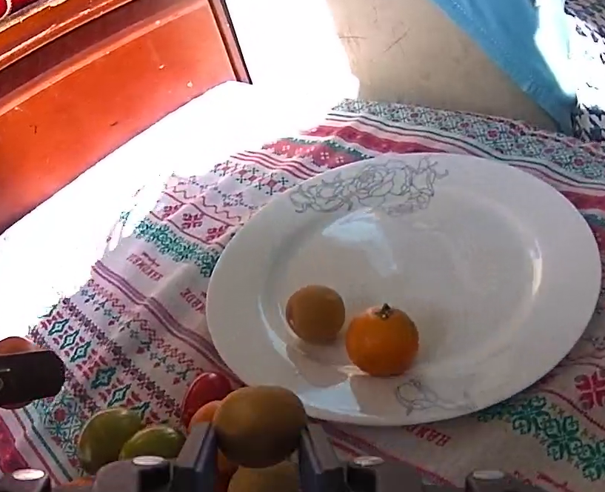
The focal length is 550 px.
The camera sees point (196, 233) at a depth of 36.5 centimeters.
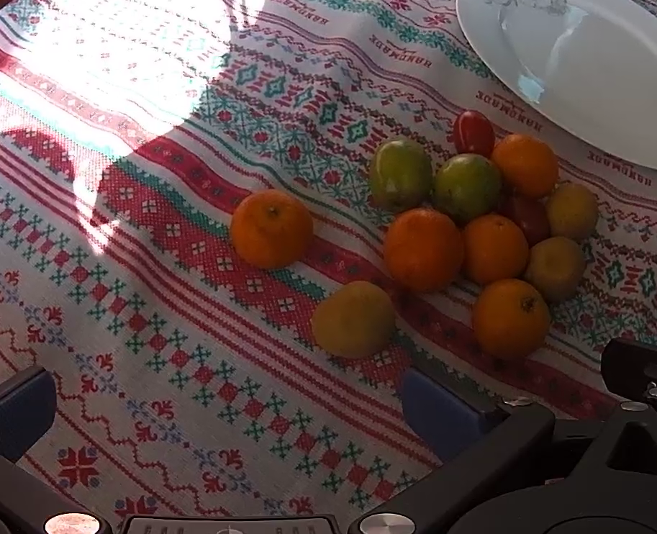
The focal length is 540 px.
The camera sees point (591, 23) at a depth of 32.9 centimeters.
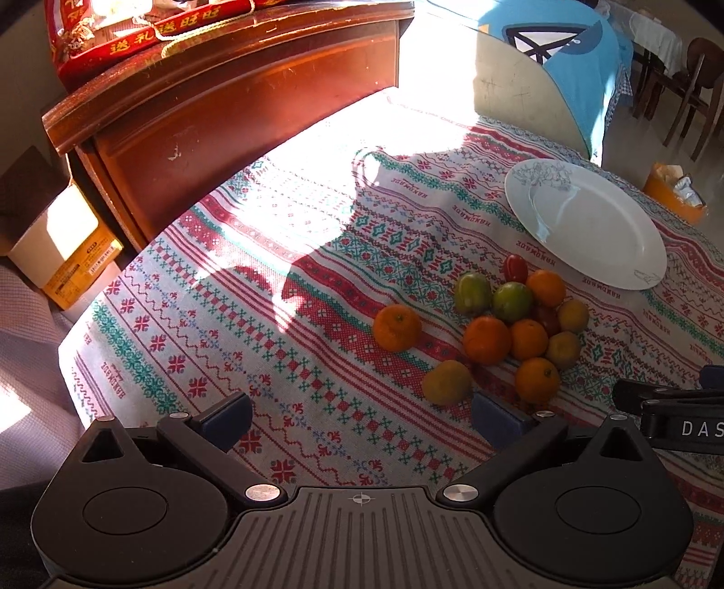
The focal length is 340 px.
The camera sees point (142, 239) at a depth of 28.5 centimeters.
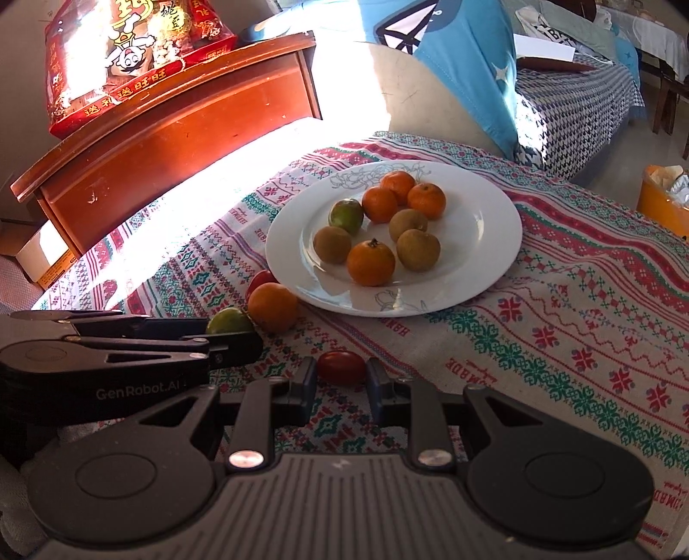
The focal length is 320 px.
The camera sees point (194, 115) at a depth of 36.5 centimeters.
